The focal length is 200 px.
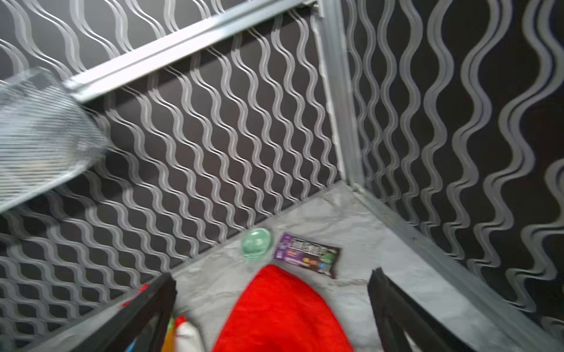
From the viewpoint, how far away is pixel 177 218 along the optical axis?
474 mm

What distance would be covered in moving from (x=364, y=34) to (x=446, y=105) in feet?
0.535

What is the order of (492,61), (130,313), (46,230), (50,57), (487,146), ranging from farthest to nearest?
(46,230) > (50,57) > (487,146) > (492,61) > (130,313)

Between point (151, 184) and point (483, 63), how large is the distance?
535mm

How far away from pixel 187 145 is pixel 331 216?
0.346 meters

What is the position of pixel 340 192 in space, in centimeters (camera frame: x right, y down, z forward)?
(17.1, 4.9, 49.4)

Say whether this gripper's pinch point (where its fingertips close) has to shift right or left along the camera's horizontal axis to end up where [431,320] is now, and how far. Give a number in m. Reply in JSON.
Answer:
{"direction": "right", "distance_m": 0.053}

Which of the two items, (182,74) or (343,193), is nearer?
(182,74)

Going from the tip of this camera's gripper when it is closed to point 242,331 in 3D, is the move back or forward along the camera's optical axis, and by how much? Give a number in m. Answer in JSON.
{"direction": "forward", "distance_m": 0.198}

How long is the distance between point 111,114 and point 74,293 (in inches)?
17.24

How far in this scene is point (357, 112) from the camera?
42.7cm

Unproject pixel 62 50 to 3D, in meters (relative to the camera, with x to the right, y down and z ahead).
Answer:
(-0.328, -0.178, 0.308)

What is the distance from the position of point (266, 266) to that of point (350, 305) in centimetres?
14.7

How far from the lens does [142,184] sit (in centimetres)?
42.5

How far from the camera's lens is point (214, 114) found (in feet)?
1.327

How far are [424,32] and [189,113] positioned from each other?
1.245ft

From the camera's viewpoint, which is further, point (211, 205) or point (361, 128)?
point (211, 205)

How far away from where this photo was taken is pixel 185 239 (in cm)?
50.0

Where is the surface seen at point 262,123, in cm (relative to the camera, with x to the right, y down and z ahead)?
(-2.1, -9.9, 43.6)

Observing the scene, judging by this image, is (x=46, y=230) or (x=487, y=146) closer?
(x=487, y=146)

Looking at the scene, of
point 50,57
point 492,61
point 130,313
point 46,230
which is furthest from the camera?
point 46,230

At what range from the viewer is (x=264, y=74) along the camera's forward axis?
0.397 m

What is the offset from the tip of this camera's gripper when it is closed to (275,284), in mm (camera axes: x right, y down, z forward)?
(8, 128, 238)

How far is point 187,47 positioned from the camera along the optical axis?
1.029ft

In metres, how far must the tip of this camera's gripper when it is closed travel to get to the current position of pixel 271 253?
0.349

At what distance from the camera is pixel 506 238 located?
0.790 ft

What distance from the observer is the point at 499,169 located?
21.4 centimetres
